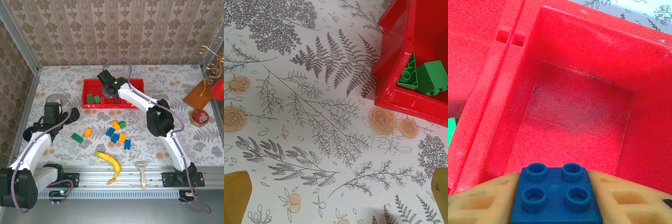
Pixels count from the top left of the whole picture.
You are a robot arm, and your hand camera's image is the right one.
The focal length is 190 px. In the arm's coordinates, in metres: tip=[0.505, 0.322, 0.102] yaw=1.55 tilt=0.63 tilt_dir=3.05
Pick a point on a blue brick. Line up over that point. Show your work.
Blue brick: at (557, 193)
Where the gripper would land: (554, 180)
Error right in the picture ≈ 0.000 m
Error up in the picture ≈ -0.002 m
Picture right, in the arm's axes = (cos(yaw), sin(yaw)) = (cos(1.55), sin(1.55)) = (0.021, 1.000)
Picture up, in the arm's axes = (-sin(yaw), cos(yaw)) = (-1.000, 0.021)
Move = error right * picture right + error up * picture up = 0.000 * (0.021, 1.000) + (-0.002) * (-1.000, 0.021) = (0.002, 0.000) m
Goal = tip + move = (0.505, 0.322) + (0.002, 0.000) = (0.507, 0.322) m
Length of the move = sqrt(0.002^2 + 0.000^2) = 0.002 m
Lined up already (within 0.02 m)? 0.002 < 0.02, so yes
